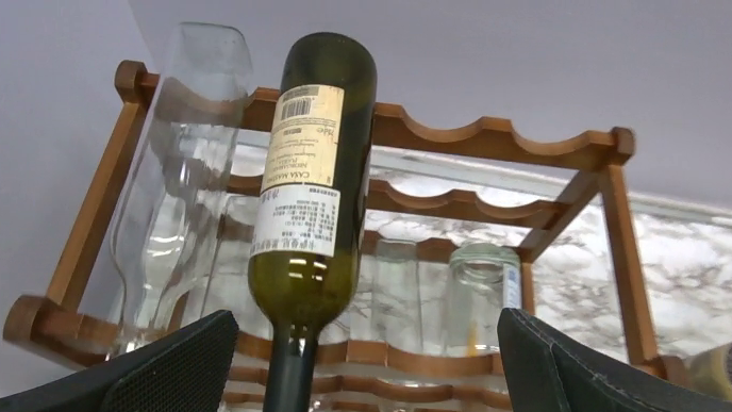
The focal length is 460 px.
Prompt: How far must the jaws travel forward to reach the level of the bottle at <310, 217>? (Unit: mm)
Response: 125 mm

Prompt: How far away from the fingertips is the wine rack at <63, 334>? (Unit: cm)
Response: 22.9 cm

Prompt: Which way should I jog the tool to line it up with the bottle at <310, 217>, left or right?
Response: left

